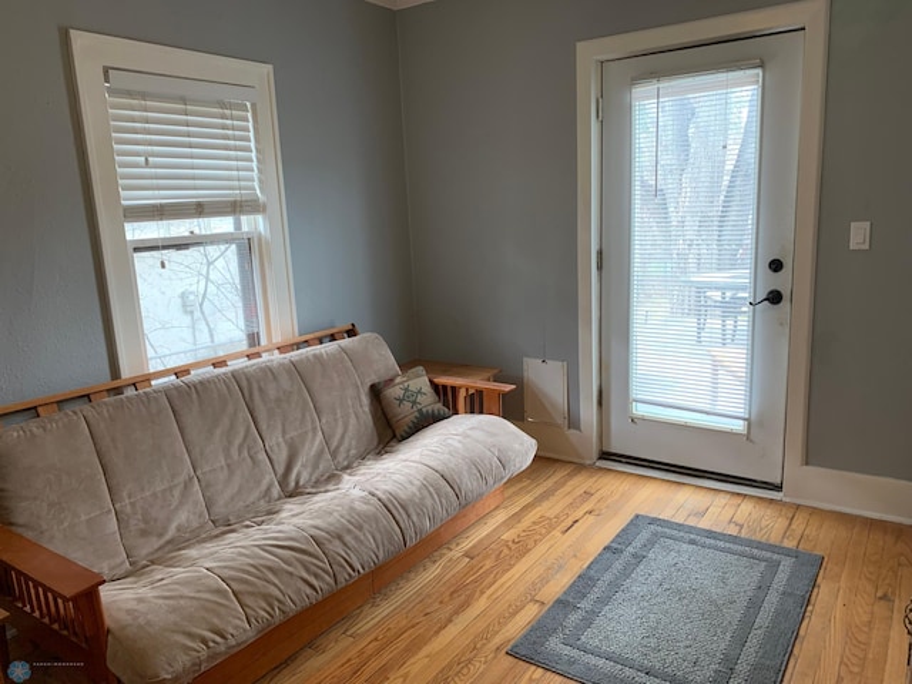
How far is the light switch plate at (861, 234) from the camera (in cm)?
274.6
